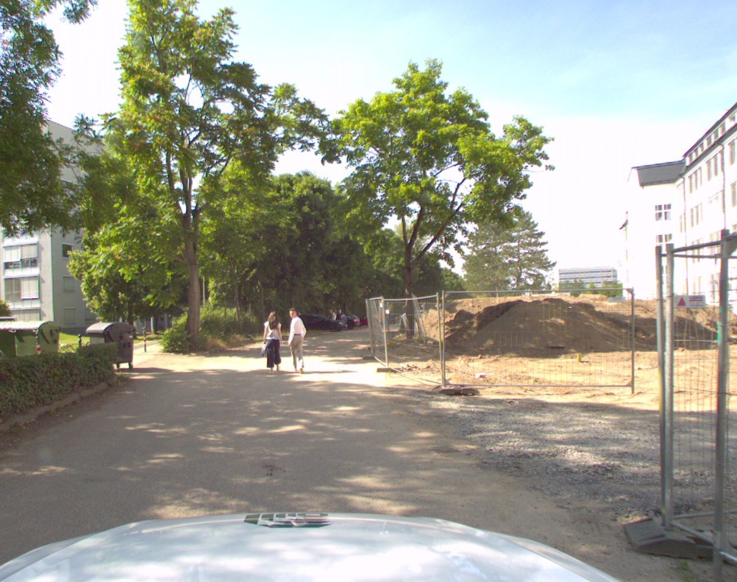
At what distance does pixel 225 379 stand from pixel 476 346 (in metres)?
11.7

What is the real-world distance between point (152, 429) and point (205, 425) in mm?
743

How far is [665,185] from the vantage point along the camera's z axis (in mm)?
74272

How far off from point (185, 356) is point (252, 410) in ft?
37.5

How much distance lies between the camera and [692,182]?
69144mm

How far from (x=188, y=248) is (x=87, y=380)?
1116cm

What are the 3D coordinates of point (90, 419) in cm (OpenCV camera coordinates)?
(-422, 192, 713)

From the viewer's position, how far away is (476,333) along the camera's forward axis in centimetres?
2361

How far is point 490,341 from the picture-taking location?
21.0 metres

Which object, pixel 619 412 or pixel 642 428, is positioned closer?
pixel 642 428

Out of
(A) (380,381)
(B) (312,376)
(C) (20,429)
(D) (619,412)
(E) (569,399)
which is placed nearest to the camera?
(C) (20,429)

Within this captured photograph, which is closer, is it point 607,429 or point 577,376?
point 607,429

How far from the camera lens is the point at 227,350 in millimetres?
21006

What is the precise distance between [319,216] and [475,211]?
14.3 metres

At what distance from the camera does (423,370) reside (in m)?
13.9

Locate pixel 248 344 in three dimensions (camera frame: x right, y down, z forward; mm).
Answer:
(-6067, 2639, 24950)

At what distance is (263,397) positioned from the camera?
9.52m

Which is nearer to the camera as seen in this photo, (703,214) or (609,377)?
(609,377)

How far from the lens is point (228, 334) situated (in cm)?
2582

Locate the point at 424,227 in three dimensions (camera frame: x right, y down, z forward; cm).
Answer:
(253, -299, 2616)

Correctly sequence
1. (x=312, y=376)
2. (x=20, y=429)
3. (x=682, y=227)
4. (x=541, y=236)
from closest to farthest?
(x=20, y=429)
(x=312, y=376)
(x=682, y=227)
(x=541, y=236)

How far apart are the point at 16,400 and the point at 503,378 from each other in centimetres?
968

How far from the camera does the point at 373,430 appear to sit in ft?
23.0
